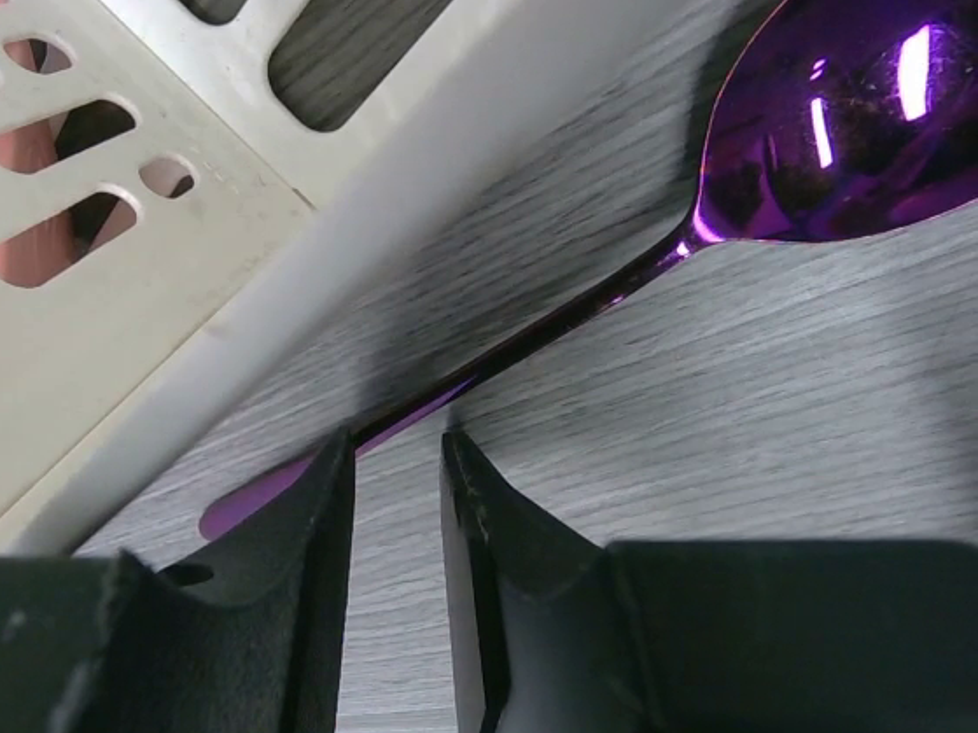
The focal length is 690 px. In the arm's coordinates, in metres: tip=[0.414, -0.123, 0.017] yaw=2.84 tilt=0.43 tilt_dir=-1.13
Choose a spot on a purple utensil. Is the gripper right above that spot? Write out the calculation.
Purple utensil: pixel (844, 132)
Spot straight below the gripper: (406, 433)
Gap right in the image ≈ 0.062 m
Gap up in the image ≈ 0.074 m
Image right, in the arm's axes = (cos(yaw), sin(yaw)) = (cos(2.84), sin(2.84)) = (-0.955, 0.297)
Image up, in the arm's axes = (-sin(yaw), cos(yaw)) = (-0.297, -0.955)
Move = gap right × image right + gap up × image up = 0.062 × (-0.955, 0.297) + 0.074 × (-0.297, -0.955) = (-0.081, -0.052) m
Goal = tip + move = (0.414, -0.123) + (-0.081, -0.052) = (0.333, -0.175) m
Length of the move = √((-0.081)² + (-0.052)²) = 0.096 m
Lined up (within 0.02 m)? 0.096 ≥ 0.02, so no
